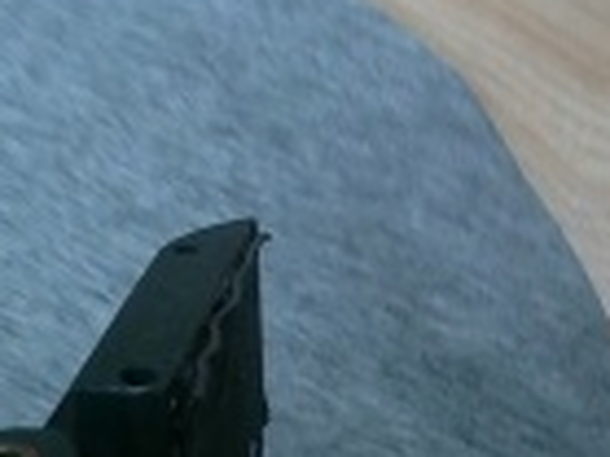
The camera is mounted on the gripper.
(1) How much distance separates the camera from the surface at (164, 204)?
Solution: 0.140 metres
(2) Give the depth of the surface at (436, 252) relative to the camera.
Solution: 0.134 metres
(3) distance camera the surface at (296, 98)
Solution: 0.143 metres
